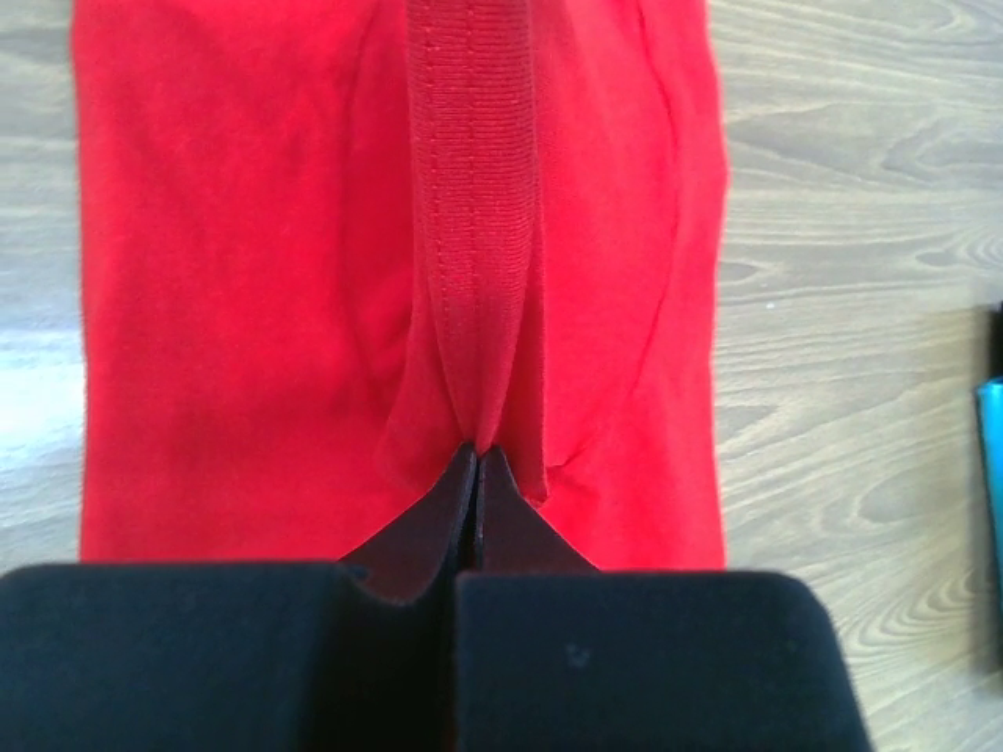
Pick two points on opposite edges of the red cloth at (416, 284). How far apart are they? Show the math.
Actual size ≈ 25.4 cm
Opposite edges: (83, 284), (713, 284)
Size in pixels = 713 − 83 = 630 px
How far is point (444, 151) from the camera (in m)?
0.118
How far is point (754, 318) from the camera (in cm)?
31.3
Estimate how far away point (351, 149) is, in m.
0.218
